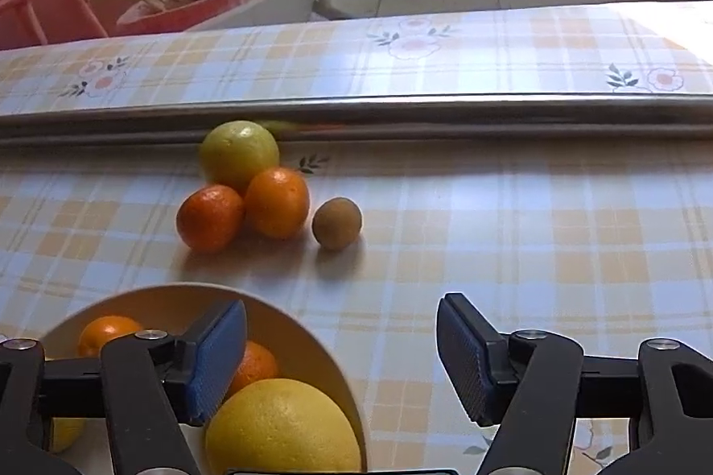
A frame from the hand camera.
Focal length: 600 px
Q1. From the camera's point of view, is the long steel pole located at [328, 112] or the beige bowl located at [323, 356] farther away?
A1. long steel pole

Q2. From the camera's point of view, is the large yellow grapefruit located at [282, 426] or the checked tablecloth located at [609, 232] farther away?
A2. checked tablecloth

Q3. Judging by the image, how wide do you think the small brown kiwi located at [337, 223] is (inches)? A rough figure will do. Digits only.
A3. 1

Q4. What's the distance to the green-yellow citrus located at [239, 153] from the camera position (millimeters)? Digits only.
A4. 335

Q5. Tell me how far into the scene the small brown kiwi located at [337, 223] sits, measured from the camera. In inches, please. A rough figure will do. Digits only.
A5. 12

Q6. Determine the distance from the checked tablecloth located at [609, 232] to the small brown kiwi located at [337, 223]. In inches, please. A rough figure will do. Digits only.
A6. 6

